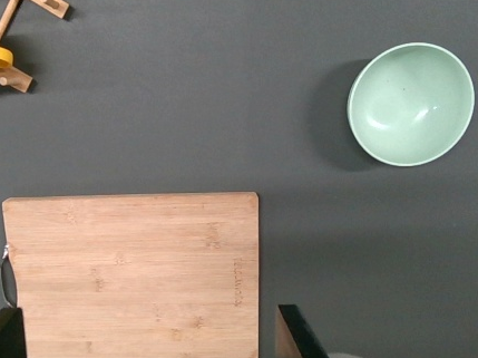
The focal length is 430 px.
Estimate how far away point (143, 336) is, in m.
0.590
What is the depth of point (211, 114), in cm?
53.8
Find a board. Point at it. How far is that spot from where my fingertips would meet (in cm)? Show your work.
Where the fingertips would meet: pixel (152, 334), depth ≈ 16.4 cm
Board: pixel (135, 278), depth ≈ 57.2 cm
Forward = object depth - fingertip depth = 57.2 - 16.4 = 40.8 cm
Right of the fingertips ≈ -4.8 cm
Down from the fingertips ≈ 8.0 cm
Total distance = sqrt(forward^2 + right^2 + down^2) = sqrt(40.8^2 + (-4.8)^2 + 8.0^2) = 41.9 cm
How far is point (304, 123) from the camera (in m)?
0.534
